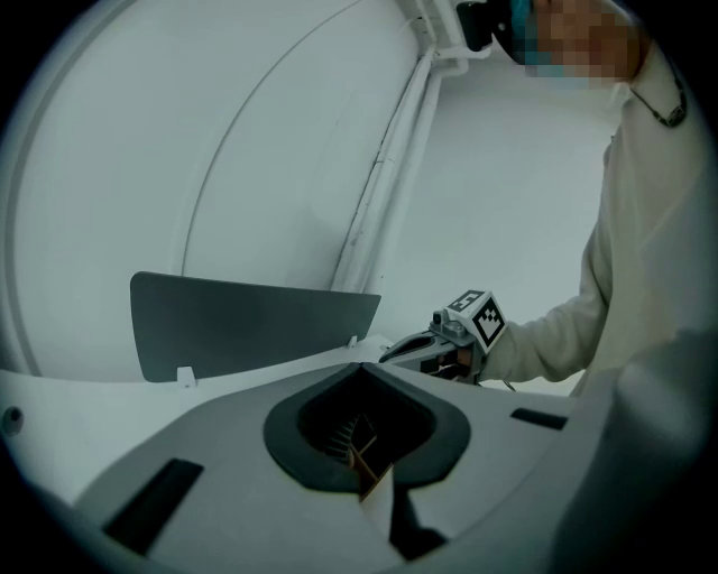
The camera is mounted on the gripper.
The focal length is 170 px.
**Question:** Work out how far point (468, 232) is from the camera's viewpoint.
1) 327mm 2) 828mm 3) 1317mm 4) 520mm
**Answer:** 2

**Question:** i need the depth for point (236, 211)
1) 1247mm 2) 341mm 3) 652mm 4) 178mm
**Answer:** 2

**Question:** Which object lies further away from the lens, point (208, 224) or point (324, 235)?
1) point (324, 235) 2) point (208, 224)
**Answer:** 1

